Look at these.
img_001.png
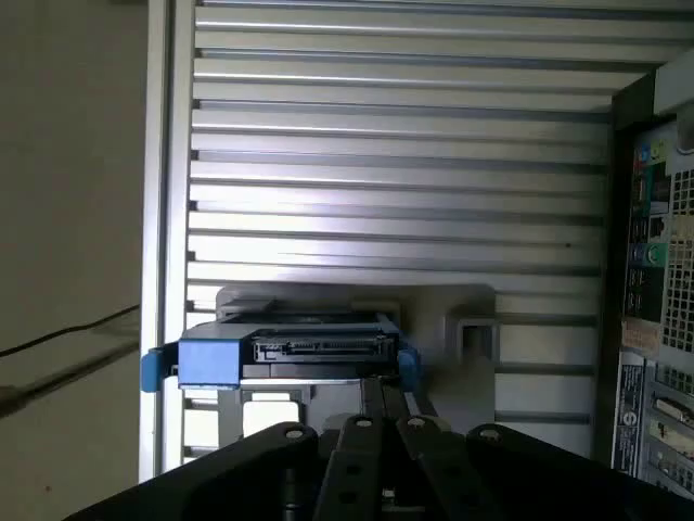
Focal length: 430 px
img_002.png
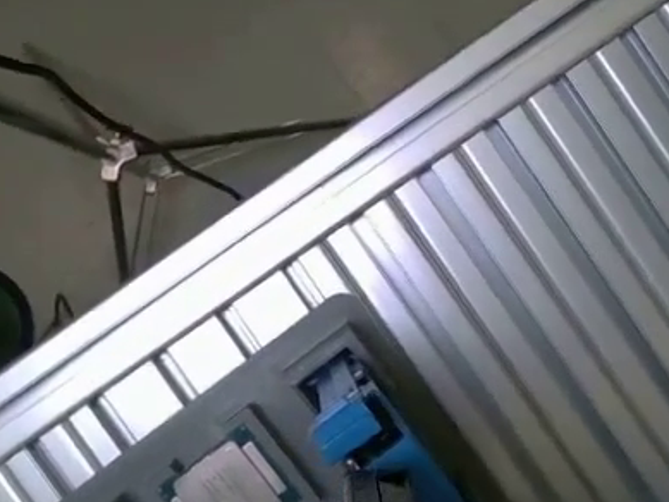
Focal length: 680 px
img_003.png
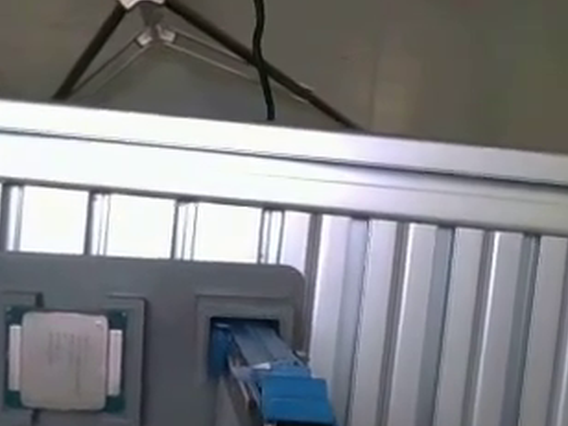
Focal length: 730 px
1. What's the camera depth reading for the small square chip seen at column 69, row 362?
0.303 m
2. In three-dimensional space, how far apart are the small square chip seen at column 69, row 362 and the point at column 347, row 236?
0.138 m
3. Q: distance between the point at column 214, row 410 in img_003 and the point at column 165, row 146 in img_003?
0.121 m
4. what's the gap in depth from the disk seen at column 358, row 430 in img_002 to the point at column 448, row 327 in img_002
0.155 m
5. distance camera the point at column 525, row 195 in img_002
0.344 m
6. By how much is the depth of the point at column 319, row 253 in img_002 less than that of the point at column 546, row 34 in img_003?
0.869 m
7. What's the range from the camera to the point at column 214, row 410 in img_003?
0.318 m
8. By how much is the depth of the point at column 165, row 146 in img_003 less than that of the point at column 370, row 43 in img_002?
0.823 m
